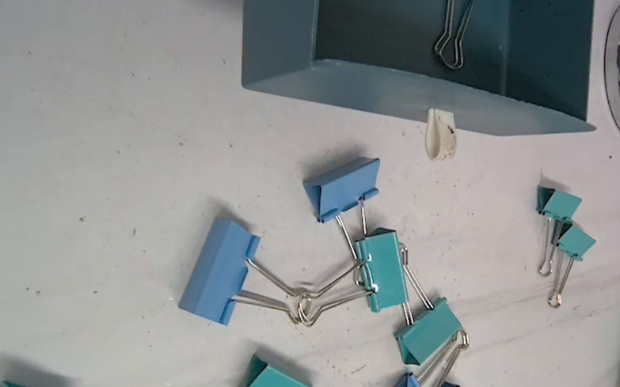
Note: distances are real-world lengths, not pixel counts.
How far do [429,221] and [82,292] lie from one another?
0.25m

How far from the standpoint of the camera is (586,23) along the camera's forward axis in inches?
11.41

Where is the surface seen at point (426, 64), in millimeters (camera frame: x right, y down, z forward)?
(66, -66, 296)

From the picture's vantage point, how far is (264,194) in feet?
1.08

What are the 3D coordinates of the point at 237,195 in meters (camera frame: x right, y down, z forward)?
(-0.040, 0.002, 0.320)

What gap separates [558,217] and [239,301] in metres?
0.34

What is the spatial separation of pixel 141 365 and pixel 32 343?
0.169 feet

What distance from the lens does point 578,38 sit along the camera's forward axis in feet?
0.96

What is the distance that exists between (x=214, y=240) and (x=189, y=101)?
72 millimetres

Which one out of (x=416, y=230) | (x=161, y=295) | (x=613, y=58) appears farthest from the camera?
(x=613, y=58)

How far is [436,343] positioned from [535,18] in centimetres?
22.3

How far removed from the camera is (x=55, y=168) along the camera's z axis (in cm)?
27.0

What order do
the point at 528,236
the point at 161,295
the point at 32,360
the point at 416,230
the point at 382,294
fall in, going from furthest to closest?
1. the point at 528,236
2. the point at 416,230
3. the point at 382,294
4. the point at 161,295
5. the point at 32,360

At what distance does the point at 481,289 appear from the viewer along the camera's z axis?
0.44m

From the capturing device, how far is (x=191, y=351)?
0.30 metres

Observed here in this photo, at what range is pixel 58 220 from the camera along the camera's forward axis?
0.27 m

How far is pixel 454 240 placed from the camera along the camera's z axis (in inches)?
16.71

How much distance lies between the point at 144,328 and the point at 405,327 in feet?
0.62

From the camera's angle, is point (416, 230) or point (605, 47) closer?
point (416, 230)

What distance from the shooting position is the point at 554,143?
50.8 cm

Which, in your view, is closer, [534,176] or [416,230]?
[416,230]

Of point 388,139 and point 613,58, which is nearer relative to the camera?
point 388,139

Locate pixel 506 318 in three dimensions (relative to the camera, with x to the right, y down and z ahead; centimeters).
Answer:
(18.3, 10.8, 46.5)
